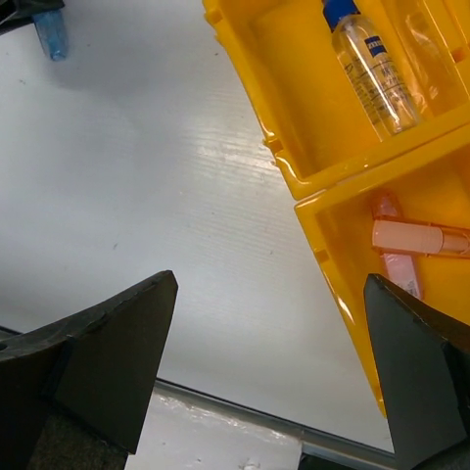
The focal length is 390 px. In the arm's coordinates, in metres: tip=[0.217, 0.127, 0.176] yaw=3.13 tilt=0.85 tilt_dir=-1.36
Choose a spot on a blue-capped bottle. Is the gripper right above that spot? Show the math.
Blue-capped bottle: pixel (372, 63)
Spot straight below the gripper: (325, 247)
Offset right in the image ~ 0.036 m
Offset up in the image ~ 0.127 m
Image right, in the arm's axes = (cos(yaw), sin(yaw)) = (cos(3.13), sin(3.13)) = (-1.000, 0.012)
Image up, in the arm's axes = (-sin(yaw), cos(yaw)) = (-0.012, -1.000)
Move = offset right * image right + offset up * image up = 0.036 * (-1.000, 0.012) + 0.127 * (-0.012, -1.000) = (-0.038, -0.127) m
Target = tip + move = (0.217, 0.127) + (-0.038, -0.127) = (0.179, 0.000) m
Distance to move = sqrt((-0.038)**2 + (-0.127)**2) = 0.133 m
Lined up (within 0.02 m)? 0.133 >= 0.02, so no
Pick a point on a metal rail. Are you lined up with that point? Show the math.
Metal rail: pixel (207, 403)
Spot straight below the gripper: (325, 247)
Offset right in the image ~ -0.103 m
Offset up in the image ~ -0.142 m
Image right, in the arm's axes = (cos(yaw), sin(yaw)) = (cos(3.13), sin(3.13)) = (-1.000, 0.012)
Image up, in the arm's axes = (-sin(yaw), cos(yaw)) = (-0.012, -1.000)
Move = offset right * image right + offset up * image up = -0.103 * (-1.000, 0.012) + (-0.142) * (-0.012, -1.000) = (0.105, 0.141) m
Target = tip + move = (0.217, 0.127) + (0.105, 0.141) = (0.322, 0.268) m
Distance to move = sqrt(0.105**2 + 0.141**2) = 0.176 m
Lined up (within 0.02 m)? 0.176 >= 0.02, so no
